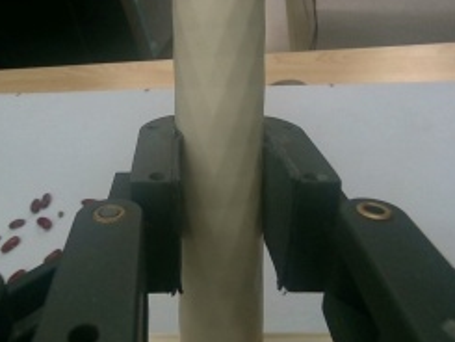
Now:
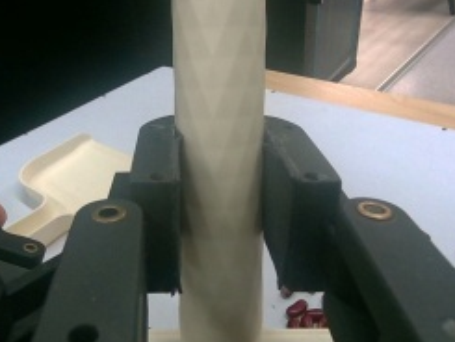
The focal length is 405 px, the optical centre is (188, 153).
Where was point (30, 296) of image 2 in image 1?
on the gripper
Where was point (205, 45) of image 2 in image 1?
moved
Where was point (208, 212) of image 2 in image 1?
moved
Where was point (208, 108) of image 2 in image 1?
moved
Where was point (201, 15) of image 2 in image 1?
moved
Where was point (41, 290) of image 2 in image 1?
on the gripper
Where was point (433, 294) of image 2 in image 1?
on the gripper
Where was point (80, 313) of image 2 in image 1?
on the gripper
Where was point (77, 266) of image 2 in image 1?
on the gripper
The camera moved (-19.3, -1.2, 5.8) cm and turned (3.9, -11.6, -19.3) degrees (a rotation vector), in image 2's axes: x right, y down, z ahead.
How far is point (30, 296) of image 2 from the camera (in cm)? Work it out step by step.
Match in image 1: it moves with the camera, so can't triangulate
Depth ≈ 6.6 cm
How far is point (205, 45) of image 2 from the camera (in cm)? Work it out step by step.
Match in image 1: it moved, so can't triangulate
Depth ≈ 8.5 cm
